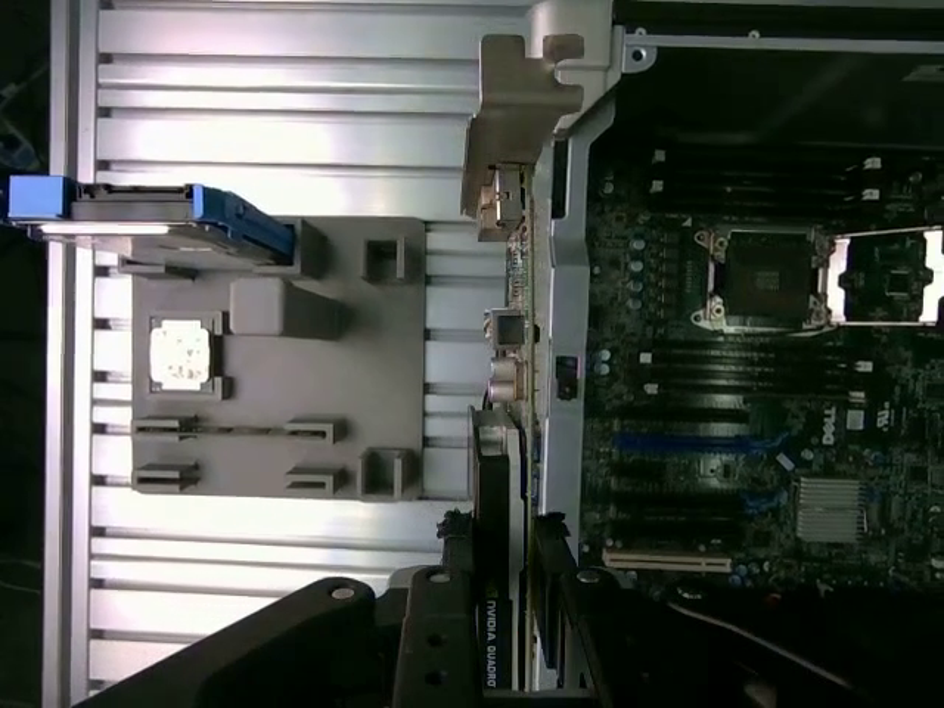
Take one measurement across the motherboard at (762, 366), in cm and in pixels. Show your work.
Actual span ~ 30.6 cm
Opposite edges: (762, 151), (762, 586)
Span in the image = 586 - 151 = 435 px
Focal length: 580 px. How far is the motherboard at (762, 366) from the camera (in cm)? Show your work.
Depth = focal length * actual span / span in the image = 580 * 30.6 / 435 = 40.8 cm
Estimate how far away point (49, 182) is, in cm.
27.5
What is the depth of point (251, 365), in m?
0.431
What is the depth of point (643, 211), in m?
0.402
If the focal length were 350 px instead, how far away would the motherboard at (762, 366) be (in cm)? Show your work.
Depth = focal length * actual span / span in the image = 350 * 30.6 / 435 = 24.6 cm
